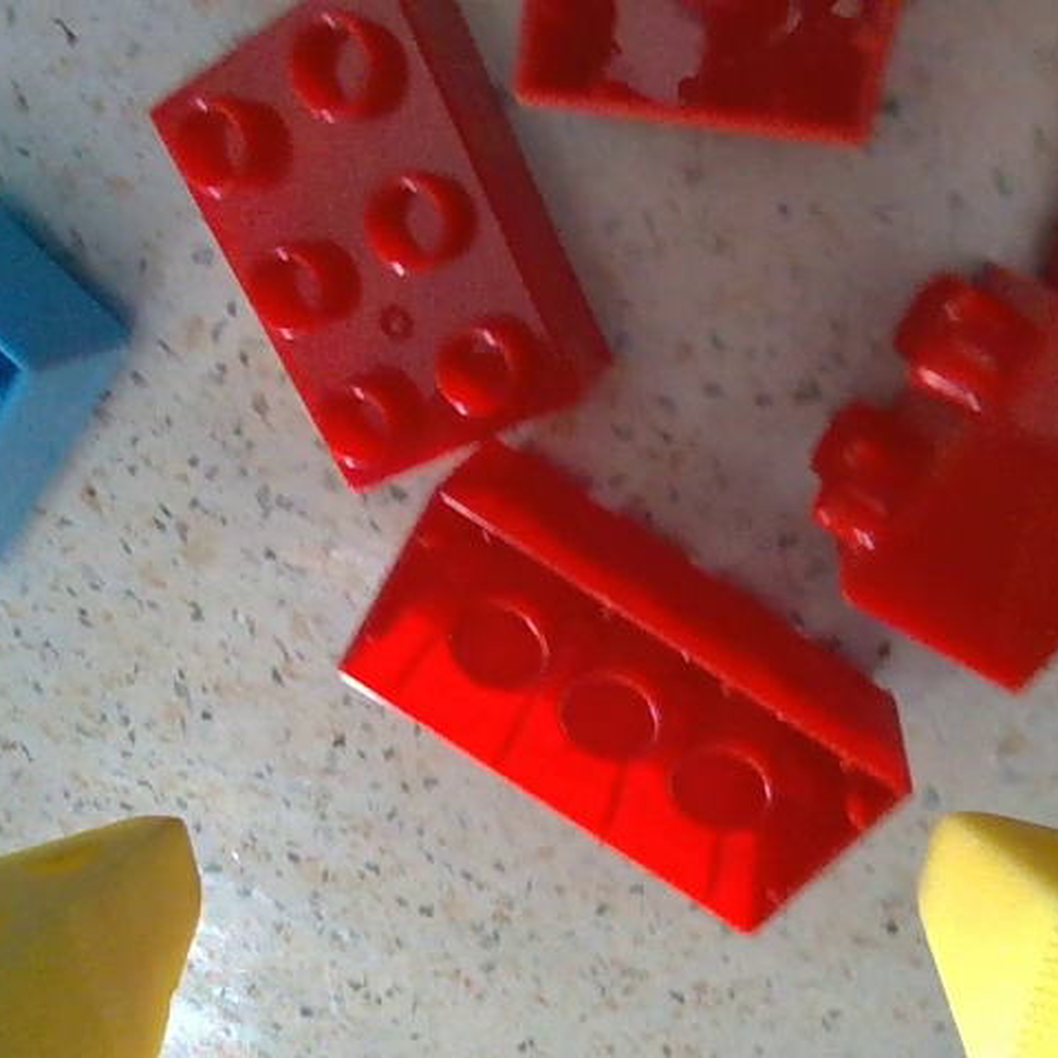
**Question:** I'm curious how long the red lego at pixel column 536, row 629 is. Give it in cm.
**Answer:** 6.3 cm

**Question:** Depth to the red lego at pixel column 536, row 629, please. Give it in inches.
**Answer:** 4.1 in

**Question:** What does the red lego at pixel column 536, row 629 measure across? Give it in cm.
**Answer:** 3.6 cm

